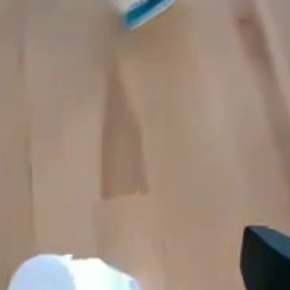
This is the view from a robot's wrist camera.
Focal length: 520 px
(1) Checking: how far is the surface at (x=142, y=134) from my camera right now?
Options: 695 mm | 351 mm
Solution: 351 mm
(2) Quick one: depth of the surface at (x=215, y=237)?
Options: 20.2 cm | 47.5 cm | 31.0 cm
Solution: 31.0 cm
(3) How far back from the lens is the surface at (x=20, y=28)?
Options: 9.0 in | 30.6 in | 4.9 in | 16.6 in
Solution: 16.6 in
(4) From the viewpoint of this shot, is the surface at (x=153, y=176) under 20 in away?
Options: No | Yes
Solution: Yes
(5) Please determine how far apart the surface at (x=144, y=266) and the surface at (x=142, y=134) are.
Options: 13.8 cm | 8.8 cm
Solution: 8.8 cm
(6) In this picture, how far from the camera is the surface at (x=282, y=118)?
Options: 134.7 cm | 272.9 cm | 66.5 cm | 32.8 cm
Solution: 32.8 cm
